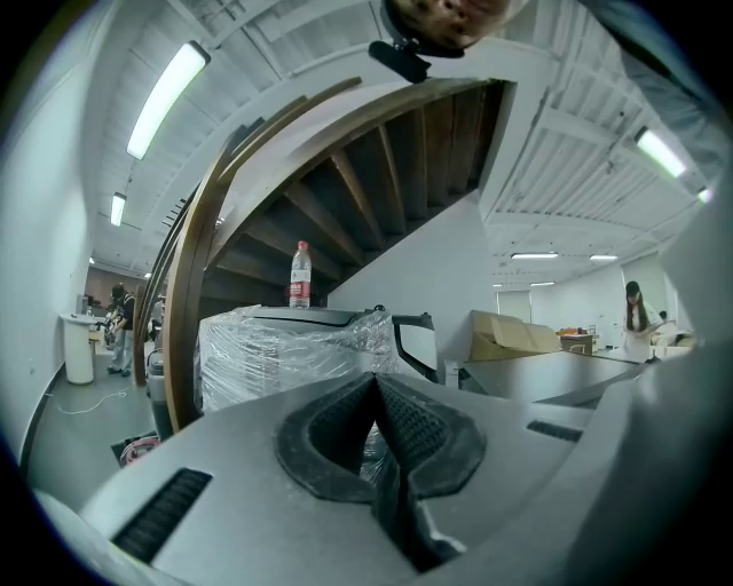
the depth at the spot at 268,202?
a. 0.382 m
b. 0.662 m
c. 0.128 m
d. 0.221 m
b
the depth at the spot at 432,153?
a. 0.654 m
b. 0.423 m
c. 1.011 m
c
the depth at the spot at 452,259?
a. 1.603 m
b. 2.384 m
a
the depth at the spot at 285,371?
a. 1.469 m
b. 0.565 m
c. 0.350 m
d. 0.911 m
c
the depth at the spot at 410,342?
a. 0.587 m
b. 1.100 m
b
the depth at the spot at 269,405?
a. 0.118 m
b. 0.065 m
b
